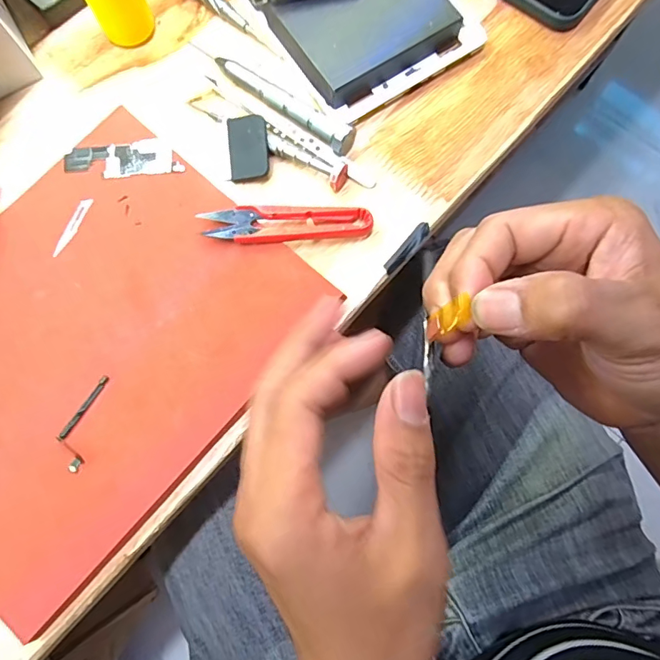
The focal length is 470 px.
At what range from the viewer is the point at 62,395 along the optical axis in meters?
0.268

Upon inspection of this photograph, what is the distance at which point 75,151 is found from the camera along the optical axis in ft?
0.989

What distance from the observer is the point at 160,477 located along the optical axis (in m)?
0.257

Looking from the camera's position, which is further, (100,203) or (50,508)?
(100,203)

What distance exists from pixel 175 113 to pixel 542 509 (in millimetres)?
418

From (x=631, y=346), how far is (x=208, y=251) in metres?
0.224

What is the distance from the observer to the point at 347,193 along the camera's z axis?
304mm

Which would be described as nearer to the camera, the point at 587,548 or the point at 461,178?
the point at 461,178

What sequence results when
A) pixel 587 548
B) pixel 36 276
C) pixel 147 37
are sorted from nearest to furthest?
1. pixel 36 276
2. pixel 147 37
3. pixel 587 548

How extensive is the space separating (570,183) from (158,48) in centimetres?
99.7

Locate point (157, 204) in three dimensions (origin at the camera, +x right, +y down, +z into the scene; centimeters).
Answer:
(-10.7, -7.8, 29.4)

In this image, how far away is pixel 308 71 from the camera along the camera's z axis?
311mm

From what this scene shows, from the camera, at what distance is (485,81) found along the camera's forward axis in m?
0.318

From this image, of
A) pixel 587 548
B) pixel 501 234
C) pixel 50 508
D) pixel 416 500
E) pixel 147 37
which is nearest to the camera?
pixel 416 500

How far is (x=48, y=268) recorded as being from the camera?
0.937 feet

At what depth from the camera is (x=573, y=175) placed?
41.48 inches

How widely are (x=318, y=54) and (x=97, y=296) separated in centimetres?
20.1

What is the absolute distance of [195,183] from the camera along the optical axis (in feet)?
0.982

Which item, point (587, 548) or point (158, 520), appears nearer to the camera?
point (158, 520)

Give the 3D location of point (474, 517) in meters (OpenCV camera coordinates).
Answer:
(0.128, 0.166, 0.419)

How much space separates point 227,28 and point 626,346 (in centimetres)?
31.8

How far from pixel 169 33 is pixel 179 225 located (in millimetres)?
146

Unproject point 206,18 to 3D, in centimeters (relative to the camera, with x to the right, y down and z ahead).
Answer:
(-8.6, -21.6, 32.9)
